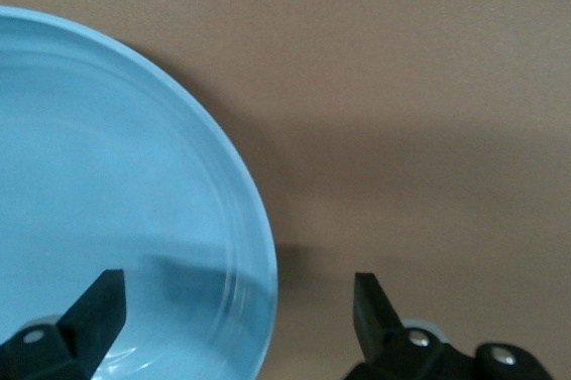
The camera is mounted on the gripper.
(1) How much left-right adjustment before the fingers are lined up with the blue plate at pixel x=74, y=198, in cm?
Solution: 7.1 left
